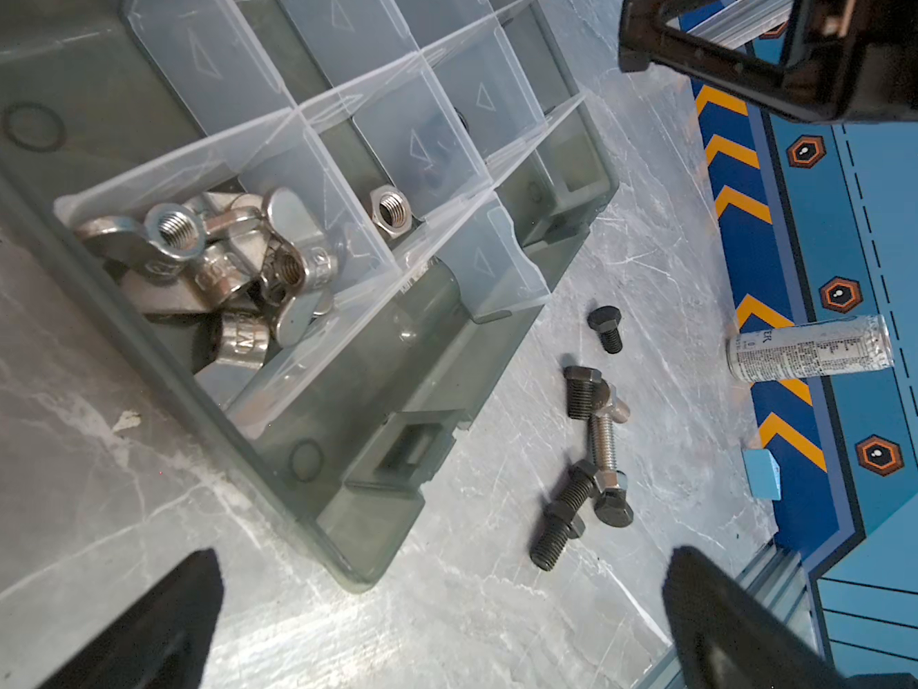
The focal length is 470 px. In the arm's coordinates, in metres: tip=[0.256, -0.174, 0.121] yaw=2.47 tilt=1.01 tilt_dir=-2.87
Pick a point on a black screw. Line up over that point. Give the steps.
Black screw: at (584, 377)
Where the gripper would land: (237, 526)
Error right in the image ≈ 0.215 m
Error up in the image ≈ 0.071 m
Image right, in the arm's axes = (cos(yaw), sin(yaw)) = (cos(2.47), sin(2.47)) = (-0.783, 0.622)
Image up, in the arm's axes = (-sin(yaw), cos(yaw)) = (-0.622, -0.783)
Move = error right × image right + error up × image up = 0.215 × (-0.783, 0.622) + 0.071 × (-0.622, -0.783) = (-0.213, 0.078) m
Goal = tip + move = (0.256, -0.174) + (-0.213, 0.078) = (0.043, -0.096) m
Distance to move = √((-0.213)² + 0.078²) = 0.227 m
Lined up to begin with (within 0.02 m)? 0.227 ≥ 0.02, so no
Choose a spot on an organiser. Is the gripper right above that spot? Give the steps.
Organiser: at (229, 49)
Where the gripper would land: (237, 526)
Error right in the image ≈ -0.039 m
Error up in the image ≈ 0.142 m
Image right, in the arm's axes = (cos(yaw), sin(yaw)) = (cos(2.47), sin(2.47)) = (-0.783, 0.622)
Image up, in the arm's axes = (-sin(yaw), cos(yaw)) = (-0.622, -0.783)
Move = error right × image right + error up × image up = -0.039 × (-0.783, 0.622) + 0.142 × (-0.622, -0.783) = (-0.058, -0.135) m
Goal = tip + move = (0.256, -0.174) + (-0.058, -0.135) = (0.198, -0.309) m
Distance to move = √((-0.058)² + (-0.135)²) = 0.147 m
Lined up (within 0.02 m)? 0.147 ≥ 0.02, so no
